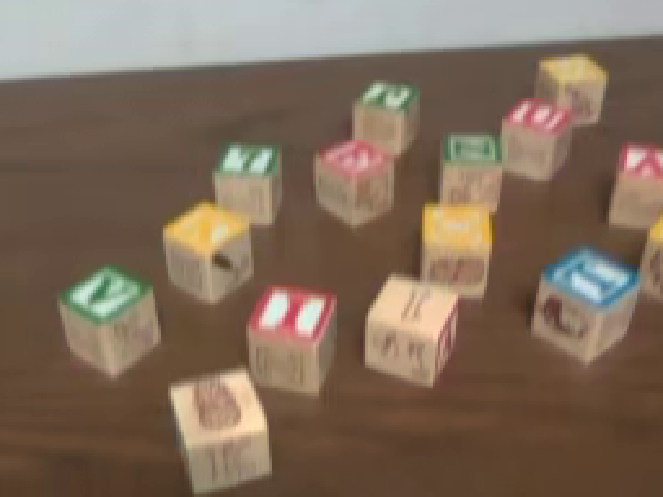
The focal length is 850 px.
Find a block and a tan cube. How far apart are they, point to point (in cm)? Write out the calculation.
Block: at (405, 348), depth ≈ 33.5 cm
Tan cube: at (291, 327), depth ≈ 33.4 cm
Gap across the image ≈ 4.6 cm
Depth gap = 33.5 − 33.4 = 0.1 cm
Total distance = √(gap across the image² + depth gap²) = √(4.6² + 0.1²) = 4.6 cm
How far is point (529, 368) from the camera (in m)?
0.349
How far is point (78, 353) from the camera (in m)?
0.371
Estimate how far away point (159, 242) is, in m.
0.437
